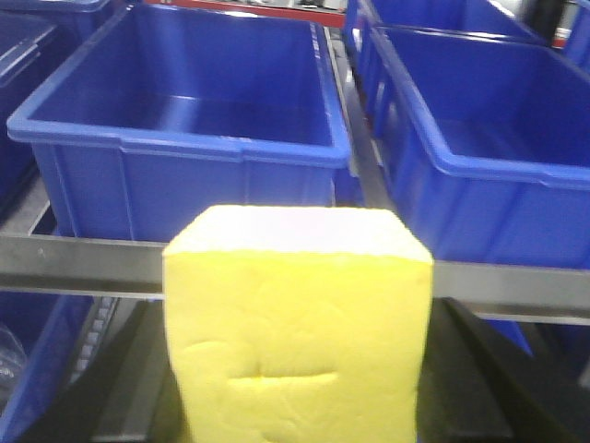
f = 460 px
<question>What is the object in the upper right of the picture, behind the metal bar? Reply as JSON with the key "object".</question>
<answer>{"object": "blue bin"}</answer>
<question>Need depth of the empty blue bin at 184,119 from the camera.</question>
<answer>82 centimeters</answer>
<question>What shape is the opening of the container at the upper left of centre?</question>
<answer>Its opening is roughly rectangular.</answer>
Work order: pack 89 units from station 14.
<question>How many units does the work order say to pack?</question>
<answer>89 units</answer>
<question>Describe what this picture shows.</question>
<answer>A blurry, blocky yellow object is close to the camera, in front of blue open-topped bins set among grey metal bars.</answer>
